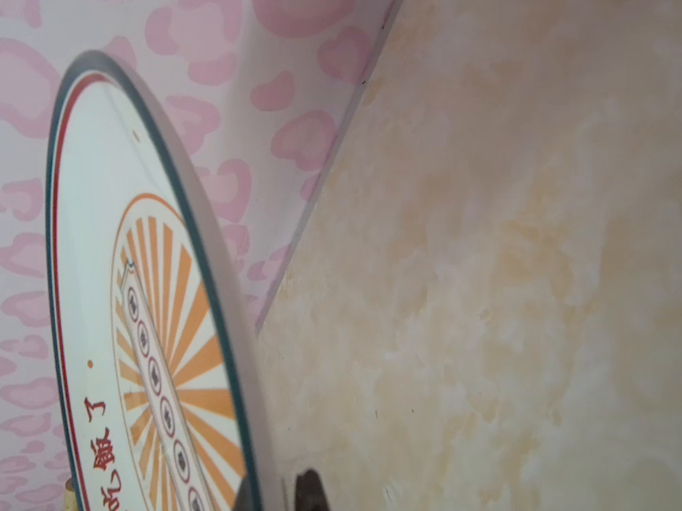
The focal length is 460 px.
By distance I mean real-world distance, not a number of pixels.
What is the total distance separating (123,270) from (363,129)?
23.0 centimetres

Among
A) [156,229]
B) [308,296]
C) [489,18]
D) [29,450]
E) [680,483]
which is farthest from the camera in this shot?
[29,450]

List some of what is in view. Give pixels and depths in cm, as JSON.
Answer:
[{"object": "orange sunburst plate", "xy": [140, 322], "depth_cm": 15.7}]

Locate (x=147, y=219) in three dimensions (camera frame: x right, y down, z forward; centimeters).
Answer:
(-6.2, -1.1, 13.8)

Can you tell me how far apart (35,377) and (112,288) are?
0.456 meters

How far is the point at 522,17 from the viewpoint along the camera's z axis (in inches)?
9.23

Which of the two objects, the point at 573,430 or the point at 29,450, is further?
the point at 29,450

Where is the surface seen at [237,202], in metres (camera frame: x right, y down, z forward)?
(-0.102, -0.048, 0.431)

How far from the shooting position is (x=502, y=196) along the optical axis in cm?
24.5

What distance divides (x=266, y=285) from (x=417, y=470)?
282 millimetres

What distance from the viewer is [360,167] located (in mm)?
352

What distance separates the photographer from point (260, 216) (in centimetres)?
45.4

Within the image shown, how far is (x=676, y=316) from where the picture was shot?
0.604 ft

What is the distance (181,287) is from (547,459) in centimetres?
18.4

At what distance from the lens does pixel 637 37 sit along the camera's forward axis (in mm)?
193

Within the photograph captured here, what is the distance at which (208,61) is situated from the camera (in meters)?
0.327

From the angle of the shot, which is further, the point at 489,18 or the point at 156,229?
the point at 489,18

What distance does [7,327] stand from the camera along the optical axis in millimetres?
439
